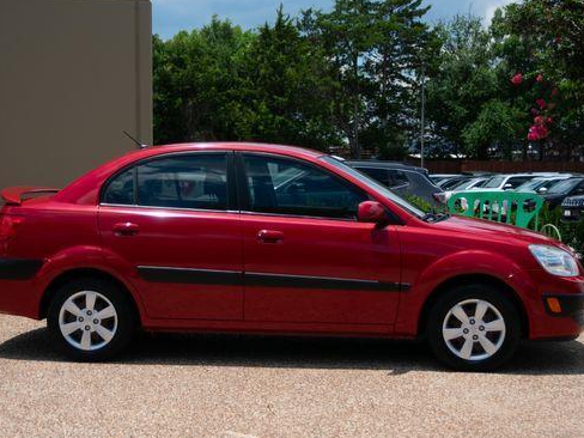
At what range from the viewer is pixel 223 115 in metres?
42.6

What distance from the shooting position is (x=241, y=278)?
5654 millimetres

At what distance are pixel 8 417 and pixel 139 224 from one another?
1.72 metres

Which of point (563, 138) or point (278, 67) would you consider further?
point (563, 138)

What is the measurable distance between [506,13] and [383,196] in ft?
24.1

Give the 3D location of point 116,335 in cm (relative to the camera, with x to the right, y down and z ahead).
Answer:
(-132, 88, 575)

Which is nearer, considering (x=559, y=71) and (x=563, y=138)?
(x=559, y=71)

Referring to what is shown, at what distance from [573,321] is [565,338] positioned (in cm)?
14

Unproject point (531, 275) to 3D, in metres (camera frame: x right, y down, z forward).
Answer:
(1.73, 0.41, 5.53)

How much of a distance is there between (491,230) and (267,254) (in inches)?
67.7

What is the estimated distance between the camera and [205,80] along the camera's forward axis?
42.1 meters

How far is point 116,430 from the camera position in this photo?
14.3ft

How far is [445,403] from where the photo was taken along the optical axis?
15.9 ft

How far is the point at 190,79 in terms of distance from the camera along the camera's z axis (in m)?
41.9

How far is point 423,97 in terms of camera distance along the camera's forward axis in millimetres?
51553

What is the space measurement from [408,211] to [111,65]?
521 centimetres

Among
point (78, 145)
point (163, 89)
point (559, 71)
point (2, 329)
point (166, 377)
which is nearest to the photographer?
point (166, 377)

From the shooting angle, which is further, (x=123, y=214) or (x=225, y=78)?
(x=225, y=78)

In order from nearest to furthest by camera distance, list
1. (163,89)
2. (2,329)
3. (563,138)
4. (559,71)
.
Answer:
(2,329)
(559,71)
(163,89)
(563,138)

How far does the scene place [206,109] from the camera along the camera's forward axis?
43.2 metres

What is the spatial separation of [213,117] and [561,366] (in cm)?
3845

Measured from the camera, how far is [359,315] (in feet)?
18.5

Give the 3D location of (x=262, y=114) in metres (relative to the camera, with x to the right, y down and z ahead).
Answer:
(-1.68, -5.97, 43.71)
